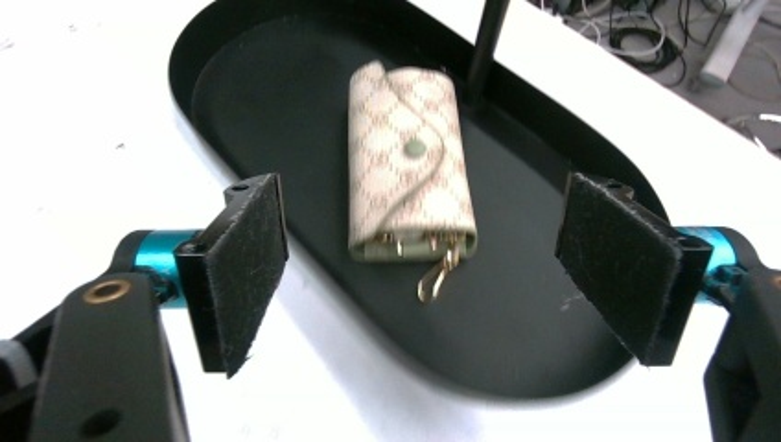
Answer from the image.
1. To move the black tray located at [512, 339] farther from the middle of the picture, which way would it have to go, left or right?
right
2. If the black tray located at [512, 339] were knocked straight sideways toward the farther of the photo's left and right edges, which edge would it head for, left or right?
left
